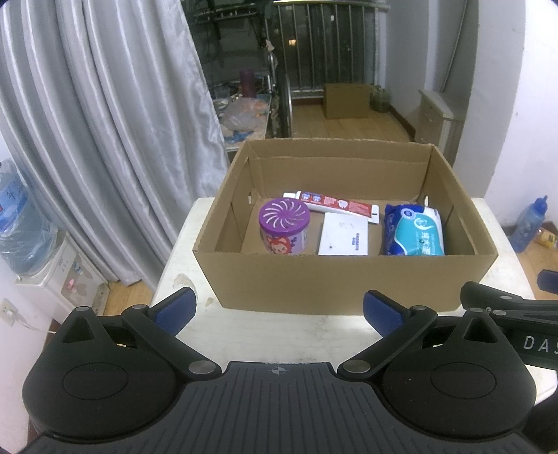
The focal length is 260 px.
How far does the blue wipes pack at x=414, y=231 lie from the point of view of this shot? 27 centimetres
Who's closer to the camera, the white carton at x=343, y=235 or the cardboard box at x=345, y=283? The cardboard box
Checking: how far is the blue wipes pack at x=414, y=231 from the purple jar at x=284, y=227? 15 centimetres
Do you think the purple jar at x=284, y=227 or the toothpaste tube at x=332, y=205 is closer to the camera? The purple jar
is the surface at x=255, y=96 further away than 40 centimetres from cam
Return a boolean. True
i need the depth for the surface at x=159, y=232 68 centimetres
